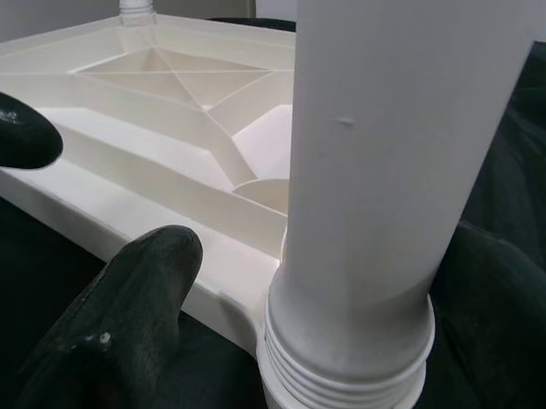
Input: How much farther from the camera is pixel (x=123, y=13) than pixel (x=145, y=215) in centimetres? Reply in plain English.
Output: 19.3 cm, approximately.
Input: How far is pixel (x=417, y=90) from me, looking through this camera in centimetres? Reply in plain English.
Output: About 5.3 cm.
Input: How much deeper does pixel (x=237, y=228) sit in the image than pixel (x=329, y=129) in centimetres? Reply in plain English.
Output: Around 10.5 cm deeper.
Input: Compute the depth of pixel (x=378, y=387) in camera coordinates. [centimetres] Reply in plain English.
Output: Close to 8.2 cm.
